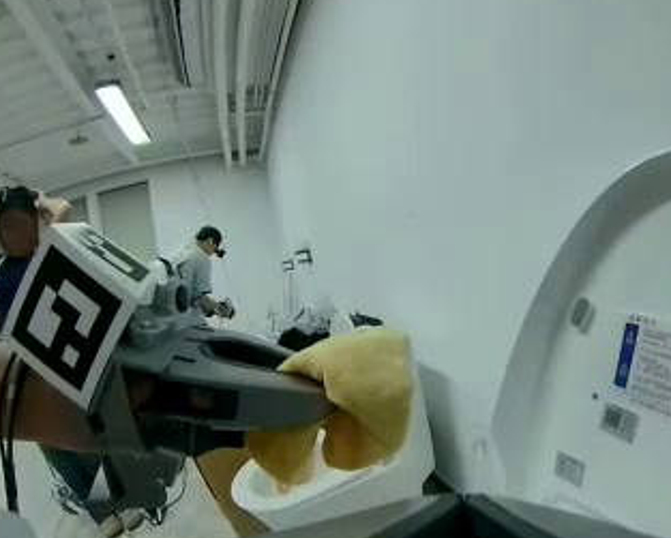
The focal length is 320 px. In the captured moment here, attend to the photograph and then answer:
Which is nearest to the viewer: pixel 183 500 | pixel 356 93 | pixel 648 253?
pixel 648 253

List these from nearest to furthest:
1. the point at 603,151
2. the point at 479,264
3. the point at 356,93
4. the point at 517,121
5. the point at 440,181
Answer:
the point at 603,151 < the point at 517,121 < the point at 479,264 < the point at 440,181 < the point at 356,93

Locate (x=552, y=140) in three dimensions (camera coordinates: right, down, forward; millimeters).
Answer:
(303, -213, 413)

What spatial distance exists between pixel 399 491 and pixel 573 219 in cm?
85.7

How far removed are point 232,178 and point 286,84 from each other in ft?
7.161

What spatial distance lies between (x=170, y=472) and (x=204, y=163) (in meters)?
4.708

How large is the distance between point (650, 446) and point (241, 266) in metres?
4.357

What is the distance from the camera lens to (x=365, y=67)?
1074 mm

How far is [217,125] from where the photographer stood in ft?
12.415

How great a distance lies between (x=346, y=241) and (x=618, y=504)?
54.80 inches

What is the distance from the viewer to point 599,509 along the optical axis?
0.237m

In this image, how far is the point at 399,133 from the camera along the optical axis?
0.900m

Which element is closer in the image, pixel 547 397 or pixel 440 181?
pixel 547 397

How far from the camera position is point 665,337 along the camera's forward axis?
210 millimetres

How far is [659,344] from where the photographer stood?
0.216 meters

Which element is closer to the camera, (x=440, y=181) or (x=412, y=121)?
(x=440, y=181)

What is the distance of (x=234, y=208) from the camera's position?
435.6 centimetres

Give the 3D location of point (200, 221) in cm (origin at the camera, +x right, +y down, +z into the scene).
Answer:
(-168.8, -60.5, 431.2)

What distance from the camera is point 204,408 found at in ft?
0.578

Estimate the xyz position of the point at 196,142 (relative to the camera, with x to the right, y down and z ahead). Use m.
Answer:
(-1.709, -1.513, 4.083)

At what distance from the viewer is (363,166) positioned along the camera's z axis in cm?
119.0

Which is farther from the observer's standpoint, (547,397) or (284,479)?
(547,397)

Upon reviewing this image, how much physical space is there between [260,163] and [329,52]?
10.265 feet
